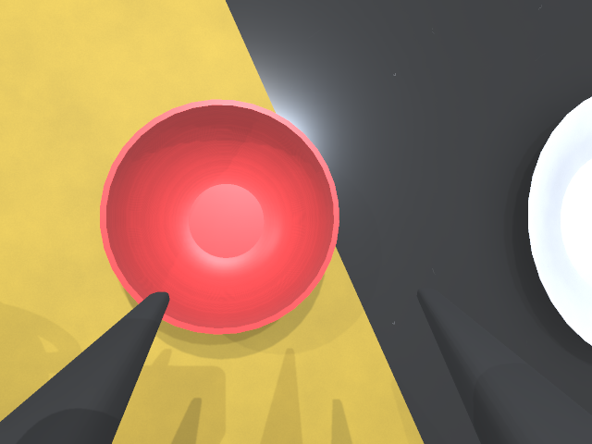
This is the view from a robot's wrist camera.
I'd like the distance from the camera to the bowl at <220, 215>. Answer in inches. Roughly 9.9 inches from the viewpoint.
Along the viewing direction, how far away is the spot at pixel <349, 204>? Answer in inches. It's about 10.6 inches away.
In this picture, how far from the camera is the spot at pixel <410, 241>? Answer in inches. I'd estimate 10.8 inches.
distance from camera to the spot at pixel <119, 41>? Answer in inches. Somewhere near 10.0 inches.
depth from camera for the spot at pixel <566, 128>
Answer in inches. Close to 10.8 inches.
